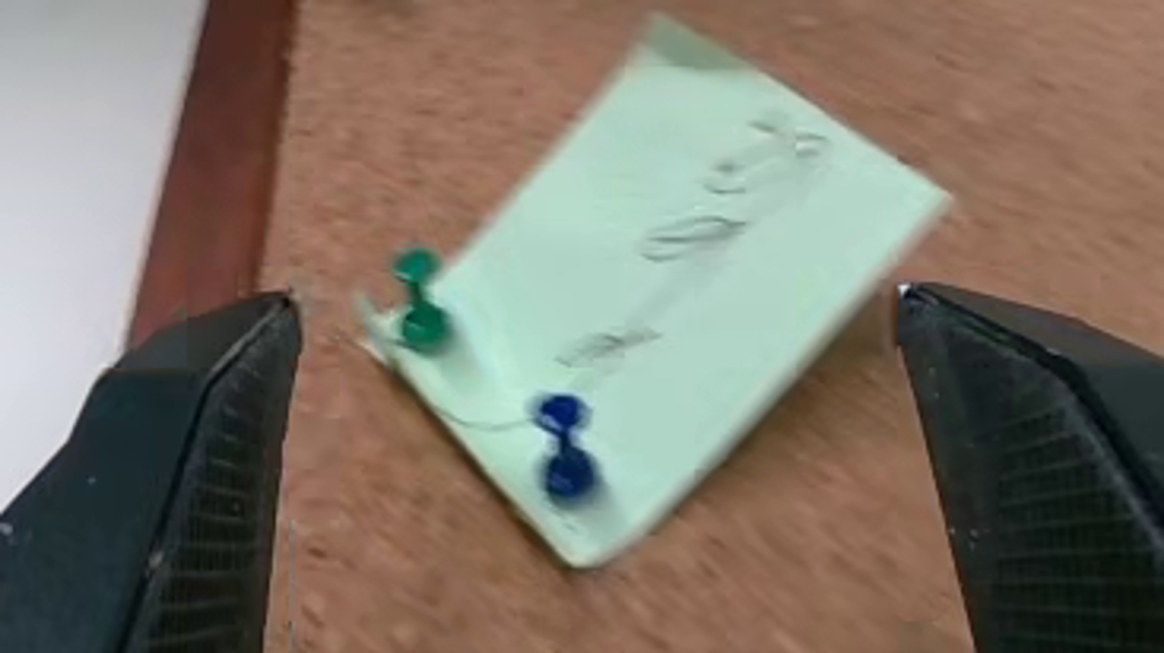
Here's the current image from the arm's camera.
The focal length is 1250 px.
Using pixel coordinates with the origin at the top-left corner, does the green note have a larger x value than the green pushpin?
Yes

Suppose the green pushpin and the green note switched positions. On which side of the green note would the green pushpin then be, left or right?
Right

